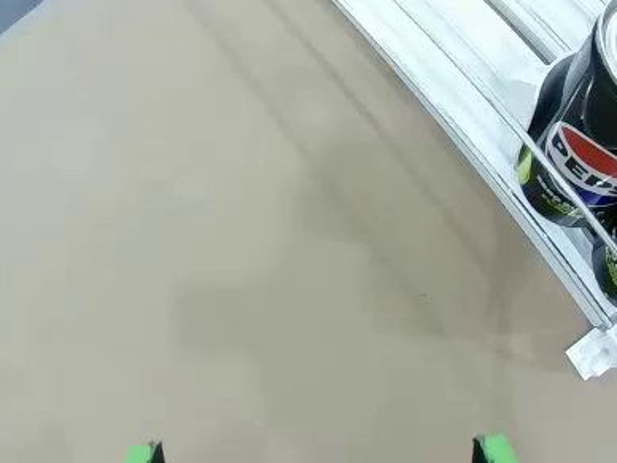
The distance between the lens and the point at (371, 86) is 0.29 metres.
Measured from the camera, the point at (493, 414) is 0.24 metres away.
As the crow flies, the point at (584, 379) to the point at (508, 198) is 0.09 metres.
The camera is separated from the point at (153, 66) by 0.31 metres.
